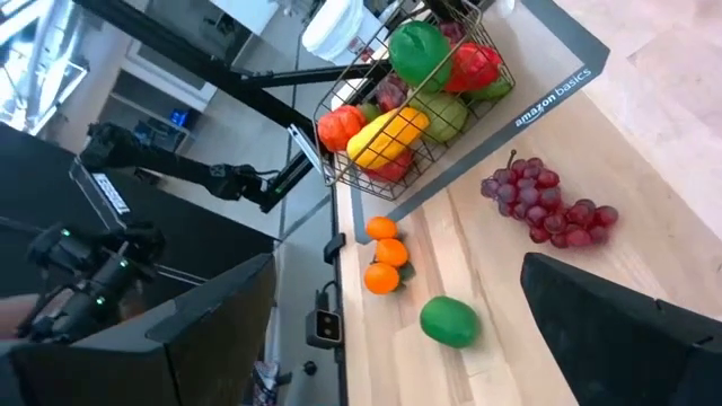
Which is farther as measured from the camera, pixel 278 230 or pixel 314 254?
pixel 278 230

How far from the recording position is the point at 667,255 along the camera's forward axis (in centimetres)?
28.1

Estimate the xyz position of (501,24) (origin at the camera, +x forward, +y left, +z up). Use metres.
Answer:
(0.544, -0.209, 0.272)

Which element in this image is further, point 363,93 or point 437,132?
point 363,93

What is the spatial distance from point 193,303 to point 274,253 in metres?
2.812

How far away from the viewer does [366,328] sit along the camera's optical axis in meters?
0.506

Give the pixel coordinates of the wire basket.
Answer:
[451,85]

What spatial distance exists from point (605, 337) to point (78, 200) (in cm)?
237.9

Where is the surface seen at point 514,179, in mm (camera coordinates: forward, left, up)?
(371, -156, 26)

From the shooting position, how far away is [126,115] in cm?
493.3

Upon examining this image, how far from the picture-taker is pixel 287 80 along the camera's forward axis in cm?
68.6

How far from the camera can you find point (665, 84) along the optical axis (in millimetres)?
333

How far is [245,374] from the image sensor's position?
0.086 meters

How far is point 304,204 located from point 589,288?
2.732 meters

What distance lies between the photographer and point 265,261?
3.85 inches

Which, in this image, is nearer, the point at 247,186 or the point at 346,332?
the point at 346,332

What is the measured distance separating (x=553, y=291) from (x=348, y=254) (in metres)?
0.527

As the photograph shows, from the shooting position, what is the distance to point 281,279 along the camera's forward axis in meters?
2.564
